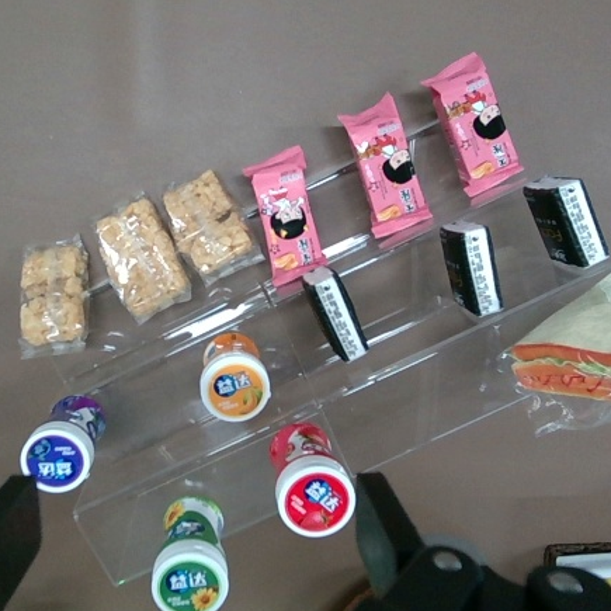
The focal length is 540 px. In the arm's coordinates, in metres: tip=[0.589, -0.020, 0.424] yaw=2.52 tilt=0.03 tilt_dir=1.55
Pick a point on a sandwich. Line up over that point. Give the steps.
Sandwich: pixel (610, 347)
Where the gripper would land: (222, 282)
Offset right in the image ≈ 0.271 m
Offset up in the image ≈ -0.024 m
Image right, in the arm's axes = (cos(yaw), sin(yaw)) = (cos(2.52), sin(2.52)) = (-0.813, 0.582)
Image up, in the arm's axes = (-sin(yaw), cos(yaw)) = (-0.582, -0.813)
Move = offset right × image right + offset up × image up = 0.271 × (-0.813, 0.582) + (-0.024) × (-0.582, -0.813) = (-0.206, 0.177) m
Target = tip + move = (0.589, -0.020) + (-0.206, 0.177) = (0.383, 0.157) m
Length of the move = √((-0.206)² + 0.177²) = 0.272 m
Lined up before moving (within 0.02 m)? 0.272 ≥ 0.02, so no
